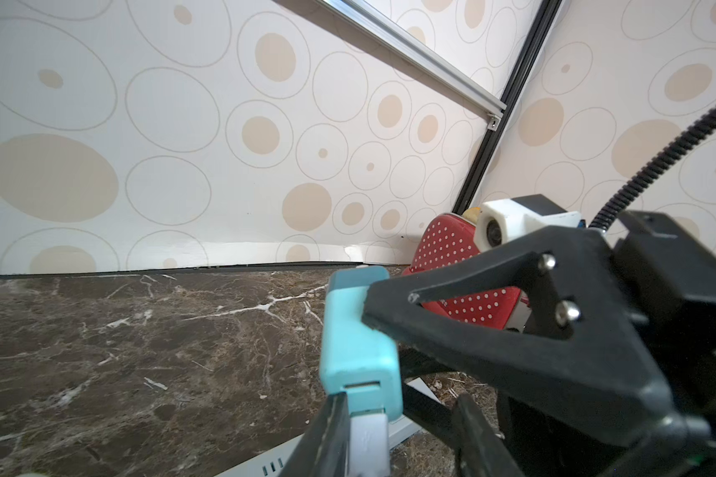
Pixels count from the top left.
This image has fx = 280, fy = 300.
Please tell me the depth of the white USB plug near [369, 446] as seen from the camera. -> 91 mm or so.
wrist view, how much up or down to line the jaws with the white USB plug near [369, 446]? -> 7 mm down in the tool frame.
